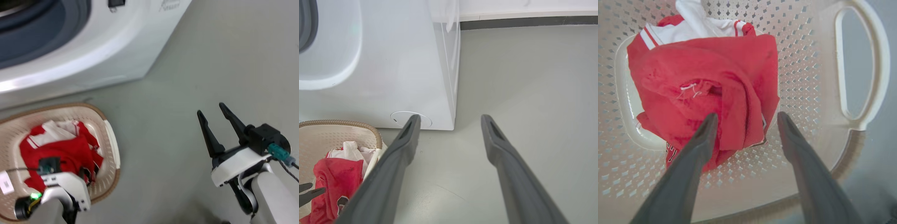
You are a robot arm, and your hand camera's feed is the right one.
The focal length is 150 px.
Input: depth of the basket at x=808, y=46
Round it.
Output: 19 cm
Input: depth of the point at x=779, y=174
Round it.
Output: 18 cm
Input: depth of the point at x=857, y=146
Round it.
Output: 14 cm
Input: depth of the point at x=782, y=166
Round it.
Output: 19 cm
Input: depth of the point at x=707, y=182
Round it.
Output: 18 cm
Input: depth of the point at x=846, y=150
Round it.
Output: 14 cm
